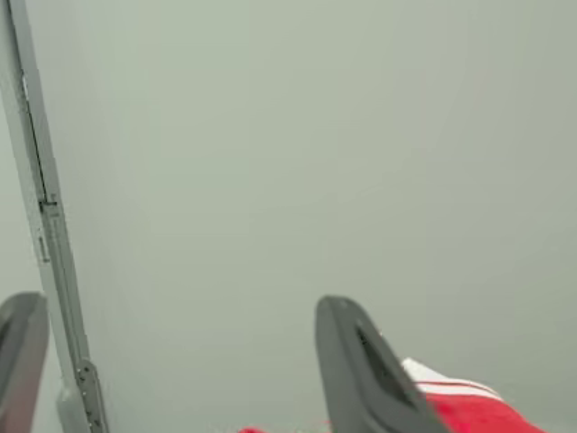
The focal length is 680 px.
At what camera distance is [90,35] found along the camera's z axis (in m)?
0.875

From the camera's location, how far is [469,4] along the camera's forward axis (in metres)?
0.750

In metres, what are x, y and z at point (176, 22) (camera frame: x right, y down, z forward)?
(-0.139, -0.238, 0.840)

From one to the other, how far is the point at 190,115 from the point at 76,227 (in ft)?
0.816

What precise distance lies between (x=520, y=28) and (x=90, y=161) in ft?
1.780

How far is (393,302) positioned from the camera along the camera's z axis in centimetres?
84.4

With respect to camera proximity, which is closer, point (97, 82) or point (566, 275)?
point (566, 275)

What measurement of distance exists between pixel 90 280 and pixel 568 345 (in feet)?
2.044

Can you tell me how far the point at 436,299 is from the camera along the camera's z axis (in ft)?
2.723

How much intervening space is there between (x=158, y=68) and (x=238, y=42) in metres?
0.111

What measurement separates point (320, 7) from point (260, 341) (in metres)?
0.421

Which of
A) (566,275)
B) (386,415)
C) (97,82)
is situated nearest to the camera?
(386,415)

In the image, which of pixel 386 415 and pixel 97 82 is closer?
pixel 386 415

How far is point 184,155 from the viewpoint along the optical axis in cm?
87.8

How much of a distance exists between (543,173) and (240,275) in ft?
1.210

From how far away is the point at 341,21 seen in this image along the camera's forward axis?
0.787 m

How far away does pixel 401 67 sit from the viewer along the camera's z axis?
2.566ft

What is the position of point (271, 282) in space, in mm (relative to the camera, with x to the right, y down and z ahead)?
(-23, 86, 885)

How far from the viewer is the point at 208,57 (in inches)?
33.04

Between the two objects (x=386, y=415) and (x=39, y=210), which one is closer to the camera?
(x=386, y=415)

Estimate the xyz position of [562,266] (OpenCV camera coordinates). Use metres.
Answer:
(0.288, 0.055, 0.783)

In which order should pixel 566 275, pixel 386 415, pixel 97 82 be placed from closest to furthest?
pixel 386 415 → pixel 566 275 → pixel 97 82

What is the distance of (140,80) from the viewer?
870 millimetres
